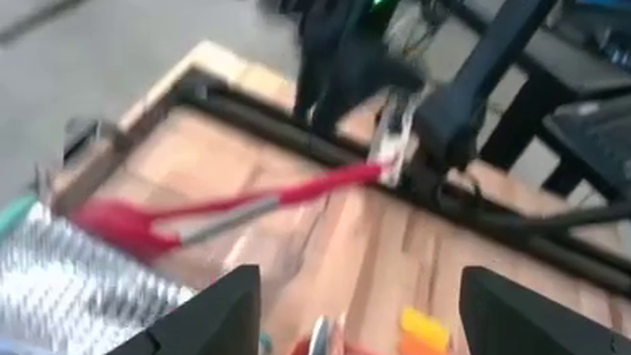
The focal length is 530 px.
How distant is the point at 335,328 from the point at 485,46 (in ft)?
1.262

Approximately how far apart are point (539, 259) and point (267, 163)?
41.2 cm

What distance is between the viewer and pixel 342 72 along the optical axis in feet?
1.324

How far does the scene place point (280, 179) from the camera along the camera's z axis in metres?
0.707

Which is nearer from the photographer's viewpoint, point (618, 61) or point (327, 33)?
point (327, 33)

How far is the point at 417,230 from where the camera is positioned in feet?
2.350

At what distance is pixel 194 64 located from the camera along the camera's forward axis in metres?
0.810

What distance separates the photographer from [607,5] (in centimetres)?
90.0

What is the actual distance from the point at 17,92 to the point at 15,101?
6.3 cm

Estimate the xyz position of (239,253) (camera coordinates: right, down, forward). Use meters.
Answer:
(-0.086, 0.086, 0.595)

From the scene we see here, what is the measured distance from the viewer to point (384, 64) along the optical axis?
14.89 inches

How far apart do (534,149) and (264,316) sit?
0.716 metres

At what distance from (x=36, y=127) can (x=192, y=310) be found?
196.4 cm

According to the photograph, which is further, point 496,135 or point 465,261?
point 496,135

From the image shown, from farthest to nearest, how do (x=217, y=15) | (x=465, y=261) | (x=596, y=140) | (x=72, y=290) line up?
(x=217, y=15) > (x=596, y=140) > (x=465, y=261) > (x=72, y=290)

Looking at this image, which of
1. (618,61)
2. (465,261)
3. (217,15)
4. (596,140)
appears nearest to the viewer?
(465,261)

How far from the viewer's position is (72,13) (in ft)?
7.758

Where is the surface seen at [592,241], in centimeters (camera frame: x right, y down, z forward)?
(42.8, 9.9, 80.6)

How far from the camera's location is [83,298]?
0.388m

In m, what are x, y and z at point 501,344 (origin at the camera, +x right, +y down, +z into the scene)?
(0.031, 0.028, 0.087)

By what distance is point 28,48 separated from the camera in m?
2.100

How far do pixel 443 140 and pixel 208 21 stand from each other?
7.414ft
